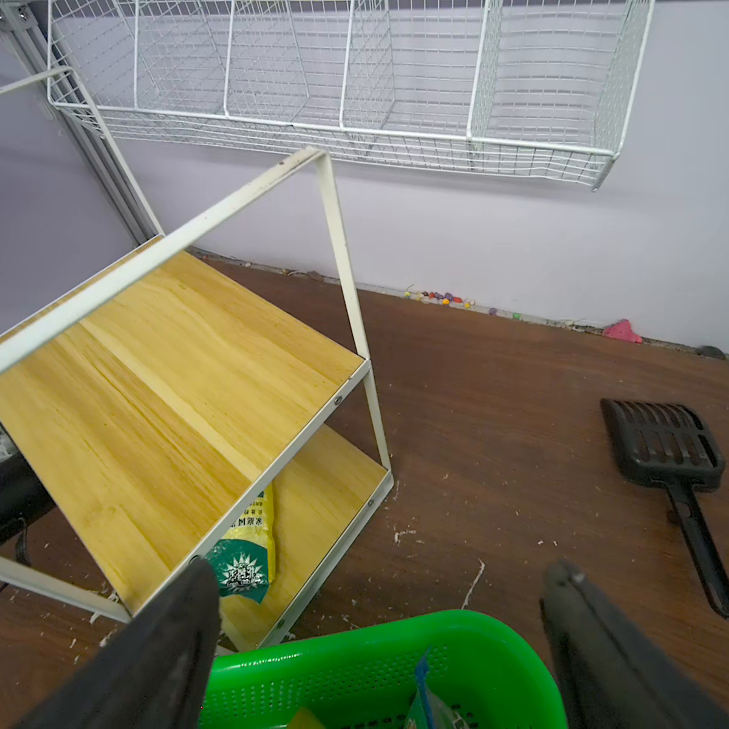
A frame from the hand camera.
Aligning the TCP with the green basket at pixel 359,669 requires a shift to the left.
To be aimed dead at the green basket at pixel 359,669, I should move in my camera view down.
